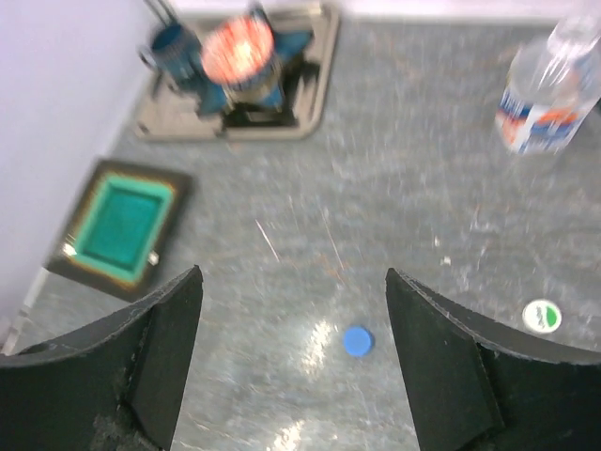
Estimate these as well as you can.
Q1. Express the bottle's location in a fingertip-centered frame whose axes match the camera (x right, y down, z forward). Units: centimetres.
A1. (20.9, -13.9, 14.4)

